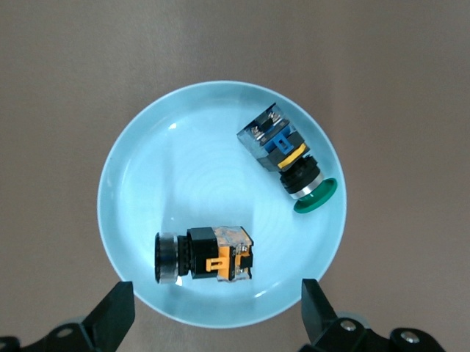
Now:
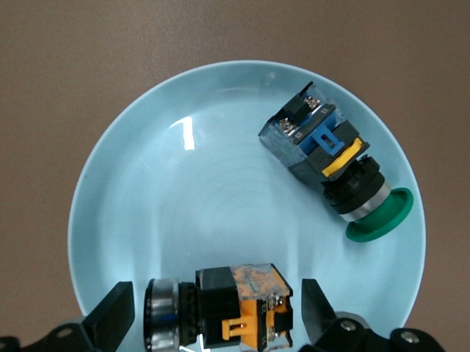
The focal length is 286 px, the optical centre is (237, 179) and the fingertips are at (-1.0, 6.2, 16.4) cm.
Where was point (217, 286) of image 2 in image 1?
[203, 238]
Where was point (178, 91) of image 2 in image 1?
[180, 99]
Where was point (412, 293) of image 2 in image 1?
[332, 253]
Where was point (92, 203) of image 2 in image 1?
[114, 178]
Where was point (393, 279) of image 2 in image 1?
[322, 241]
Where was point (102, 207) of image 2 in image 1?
[120, 182]
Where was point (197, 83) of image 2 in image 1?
[194, 94]
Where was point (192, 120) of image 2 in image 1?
[188, 120]
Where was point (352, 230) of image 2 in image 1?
[298, 205]
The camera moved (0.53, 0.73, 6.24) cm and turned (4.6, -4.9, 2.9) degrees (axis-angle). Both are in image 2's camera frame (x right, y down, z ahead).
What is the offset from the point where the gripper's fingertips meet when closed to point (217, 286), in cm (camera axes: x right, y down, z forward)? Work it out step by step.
Match in image 1: (203, 238)
Lens distortion: small
Corrected for the turn = (203, 238) rotated by (-4.6, 4.9, -2.9) degrees = (231, 263)
Disparity in y = 263 - 286 = -23 px
Pixels from centre = 263 - 179 = 84 px
Depth = (focal length · move down - pixels from centre · move ahead) / disparity = (286 · 0.73 - 84 · 6.24) / (-23) = (208.78 - 524.16) / (-23) = -315.38 / (-23) = 13.7 cm
Right of the camera = (x - centre x) · depth / focal length = (217 - 237) · 13.7 / 286 = -1.0 cm
Down from the camera = (y - centre y) · depth / focal length = (286 - 179) · 13.7 / 286 = 5.1 cm
Offset = (right, down, depth) - fingertips = (-1.0, 5.1, 13.7) - (-1.0, 6.2, 16.4) = (0.0, -1.1, -2.7) cm
Between the fingers? maybe
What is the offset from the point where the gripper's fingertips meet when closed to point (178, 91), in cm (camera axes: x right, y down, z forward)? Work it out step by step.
Match in image 1: (180, 99)
Lens distortion: small
Corrected for the turn = (180, 99) rotated by (-4.6, 4.9, -2.9) degrees = (203, 126)
Disparity in y = 126 - 91 = 35 px
Pixels from centre = 126 - 179 = -53 px
Depth = (focal length · move down - pixels from centre · move ahead) / disparity = (286 · 0.73 - (-53) · 6.24) / 35 = (208.78 - (-330.72)) / 35 = 539.5 / 35 = 15.4 cm
Right of the camera = (x - centre x) · depth / focal length = (178 - 237) · 15.4 / 286 = -3.2 cm
Down from the camera = (y - centre y) · depth / focal length = (91 - 179) · 15.4 / 286 = -4.7 cm
Offset = (right, down, depth) - fingertips = (-3.2, -4.7, 15.4) - (-1.0, 6.2, 16.4) = (-2.2, -10.9, -1.0) cm
Between the fingers? no
